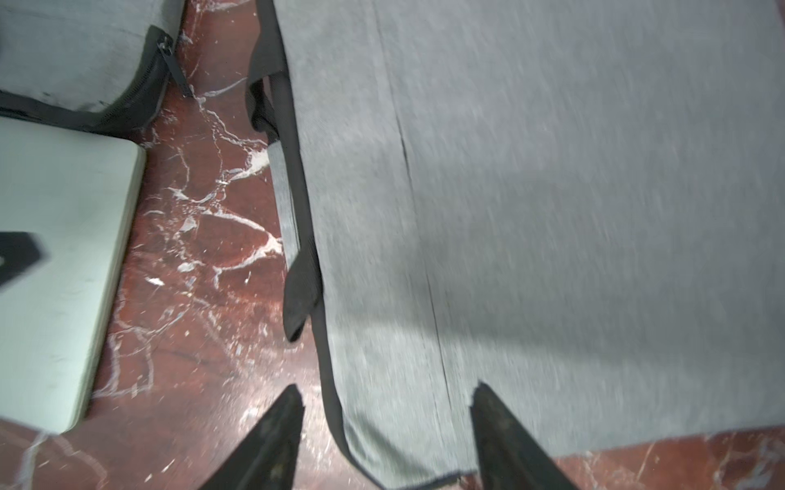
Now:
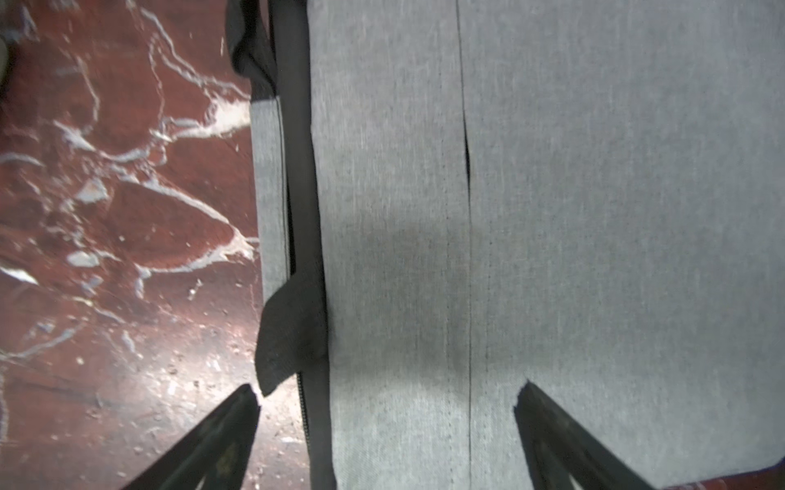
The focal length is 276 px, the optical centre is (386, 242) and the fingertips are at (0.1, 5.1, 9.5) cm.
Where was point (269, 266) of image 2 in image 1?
[289, 253]
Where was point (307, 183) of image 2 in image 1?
[301, 188]
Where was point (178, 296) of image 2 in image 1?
[238, 284]
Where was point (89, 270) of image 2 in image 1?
[189, 274]
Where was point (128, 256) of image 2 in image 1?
[209, 262]
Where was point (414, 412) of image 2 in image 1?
[395, 345]
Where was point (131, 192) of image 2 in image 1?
[208, 221]
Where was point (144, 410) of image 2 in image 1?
[223, 366]
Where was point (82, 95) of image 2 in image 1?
[180, 168]
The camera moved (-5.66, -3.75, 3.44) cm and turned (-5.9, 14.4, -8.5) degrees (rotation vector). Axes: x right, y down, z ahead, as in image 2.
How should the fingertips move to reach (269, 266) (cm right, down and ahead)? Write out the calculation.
In image 1: (289, 253)
Lens distortion: small
With the camera's turn undone = (289, 253) rotated by (5.9, -14.4, 8.5) degrees = (203, 202)
Parallax in x = 203 - 269 = -66 px
Pixels from centre = 203 - 386 = -183 px
Depth = (focal length * move right - pixels from centre * move ahead) / parallax = (276 * (-5.66) - (-183) * 3.44) / (-66) = (-1562.16 - (-629.52)) / (-66) = -932.64 / (-66) = 14.1 cm
Right of the camera = (x - centre x) * depth / focal length = (269 - 386) * 14.1 / 276 = -6.0 cm
Down from the camera = (y - centre y) * depth / focal length = (266 - 242) * 14.1 / 276 = 1.2 cm
Offset = (right, down, depth) - fingertips = (-6.0, 1.2, 14.1) - (0.1, 5.1, 9.5) = (-6.1, -3.9, 4.6) cm
Would closing now pinch that exact spot? no
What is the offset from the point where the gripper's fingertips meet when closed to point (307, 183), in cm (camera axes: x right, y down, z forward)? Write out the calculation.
In image 1: (301, 188)
Lens distortion: small
With the camera's turn undone = (301, 188) rotated by (5.9, -14.4, 8.5) degrees = (226, 130)
Parallax in x = 226 - 307 = -81 px
Pixels from centre = 226 - 386 = -160 px
Depth = (focal length * move right - pixels from centre * move ahead) / parallax = (276 * (-5.66) - (-160) * 3.44) / (-81) = (-1562.16 - (-550.4)) / (-81) = -1011.76 / (-81) = 12.5 cm
Right of the camera ≈ -3.6 cm
Down from the camera ≈ -2.5 cm
Offset = (right, down, depth) - fingertips = (-3.6, -2.5, 12.5) - (0.1, 5.1, 9.5) = (-3.7, -7.6, 3.0) cm
Would closing now pinch that exact spot? no
